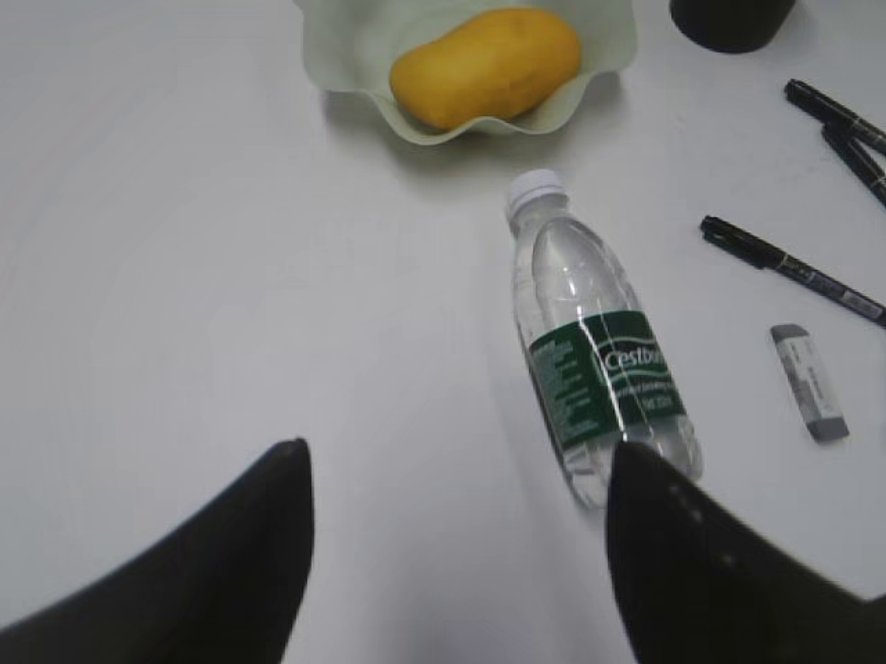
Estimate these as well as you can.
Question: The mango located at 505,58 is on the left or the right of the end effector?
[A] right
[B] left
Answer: A

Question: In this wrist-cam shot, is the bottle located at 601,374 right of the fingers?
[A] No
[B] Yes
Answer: B

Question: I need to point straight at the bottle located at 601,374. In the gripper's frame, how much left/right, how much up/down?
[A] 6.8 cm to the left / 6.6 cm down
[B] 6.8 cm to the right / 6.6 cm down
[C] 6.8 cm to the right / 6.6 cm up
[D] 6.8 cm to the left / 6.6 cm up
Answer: B

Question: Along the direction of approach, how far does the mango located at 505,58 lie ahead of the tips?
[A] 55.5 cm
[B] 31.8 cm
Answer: B

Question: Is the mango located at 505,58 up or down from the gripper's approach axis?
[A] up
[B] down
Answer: A

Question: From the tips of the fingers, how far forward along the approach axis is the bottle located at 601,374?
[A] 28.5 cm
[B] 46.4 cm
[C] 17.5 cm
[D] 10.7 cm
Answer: C

